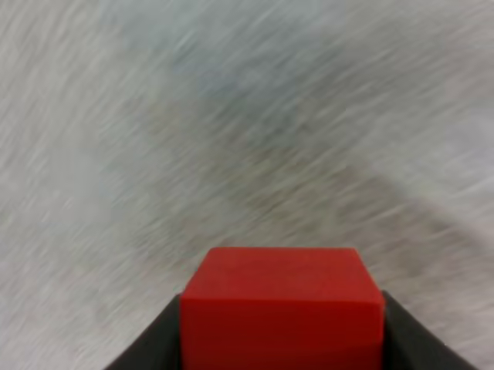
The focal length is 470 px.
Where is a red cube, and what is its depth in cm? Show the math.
Location: (263, 308)
Endpoints: (181, 308), (384, 308)
Apparent size = 384 - 181 = 203 px
Physical size: about 3.8 cm
Depth = focal length * physical size / apparent size = 470 * 3.8 / 203 = 8.8 cm
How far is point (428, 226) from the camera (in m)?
0.243
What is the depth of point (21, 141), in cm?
24.3
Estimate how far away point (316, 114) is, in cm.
24.0
